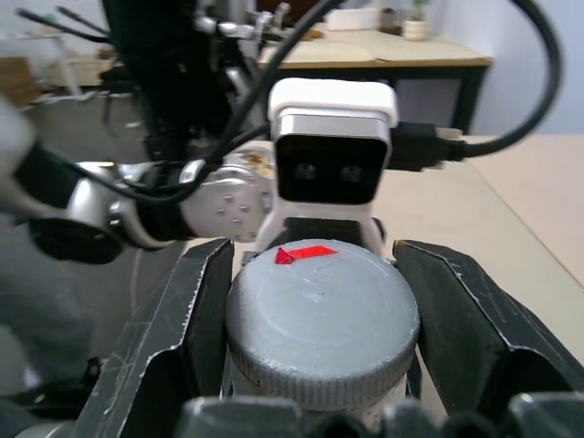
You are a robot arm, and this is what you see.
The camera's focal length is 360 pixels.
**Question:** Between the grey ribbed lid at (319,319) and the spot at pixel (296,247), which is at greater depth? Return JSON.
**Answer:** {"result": "spot at pixel (296,247)"}

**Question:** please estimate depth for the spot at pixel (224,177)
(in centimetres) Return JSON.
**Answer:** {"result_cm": 23.2}

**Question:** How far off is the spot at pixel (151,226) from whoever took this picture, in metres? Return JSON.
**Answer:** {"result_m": 0.270}

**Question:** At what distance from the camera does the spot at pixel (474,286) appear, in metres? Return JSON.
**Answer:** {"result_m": 0.068}

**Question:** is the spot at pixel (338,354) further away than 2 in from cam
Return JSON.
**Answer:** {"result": true}

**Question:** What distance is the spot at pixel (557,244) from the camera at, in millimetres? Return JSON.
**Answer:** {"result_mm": 405}

